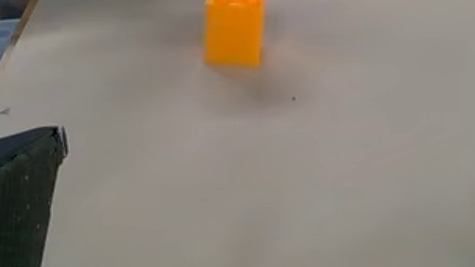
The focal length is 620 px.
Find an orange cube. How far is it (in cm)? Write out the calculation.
Position in the image: (235, 3)
Opposite edges: (207, 19), (263, 22)
Apparent size = sqrt((263 - 207)^2 + (22 - 19)^2) = 56 px
Actual size ≈ 3.0 cm
Depth = focal length * actual size / apparent size = 620 * 3.0 / 56 = 33.2 cm
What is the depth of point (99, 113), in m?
0.300
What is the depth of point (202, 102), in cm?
31.5
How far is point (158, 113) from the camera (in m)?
0.304
